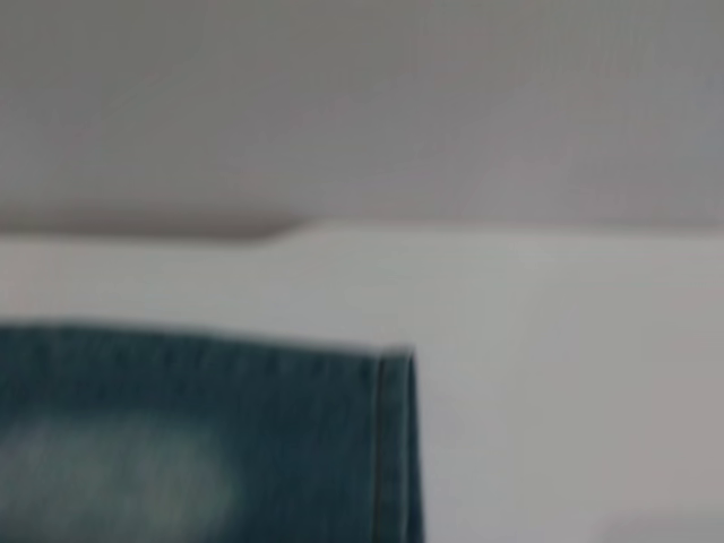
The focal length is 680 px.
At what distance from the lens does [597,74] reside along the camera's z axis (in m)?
0.388

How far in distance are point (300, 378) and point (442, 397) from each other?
82 mm

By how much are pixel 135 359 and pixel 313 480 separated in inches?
5.45

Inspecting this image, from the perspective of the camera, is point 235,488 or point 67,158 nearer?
point 235,488

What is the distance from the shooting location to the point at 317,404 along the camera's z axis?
1.241 feet

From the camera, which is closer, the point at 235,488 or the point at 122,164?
the point at 235,488

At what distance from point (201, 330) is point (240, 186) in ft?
0.370

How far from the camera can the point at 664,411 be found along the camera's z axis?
36.6 cm

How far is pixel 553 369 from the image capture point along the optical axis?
0.388 metres

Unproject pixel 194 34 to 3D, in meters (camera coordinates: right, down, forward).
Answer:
(-0.099, -0.135, 0.391)

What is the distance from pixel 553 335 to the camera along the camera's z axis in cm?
40.5

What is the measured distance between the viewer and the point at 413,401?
377mm

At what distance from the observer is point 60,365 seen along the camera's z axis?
1.345 ft

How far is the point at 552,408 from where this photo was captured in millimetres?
370

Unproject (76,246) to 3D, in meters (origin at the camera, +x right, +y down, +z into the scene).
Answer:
(-0.207, -0.019, 0.487)

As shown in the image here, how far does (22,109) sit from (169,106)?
10.1 centimetres

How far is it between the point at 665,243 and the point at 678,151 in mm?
63

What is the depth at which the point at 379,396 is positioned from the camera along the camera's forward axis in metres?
0.378

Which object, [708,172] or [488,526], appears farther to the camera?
[708,172]

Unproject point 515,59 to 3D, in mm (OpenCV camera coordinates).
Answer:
(81, -119, 384)

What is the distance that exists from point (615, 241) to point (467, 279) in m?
0.105
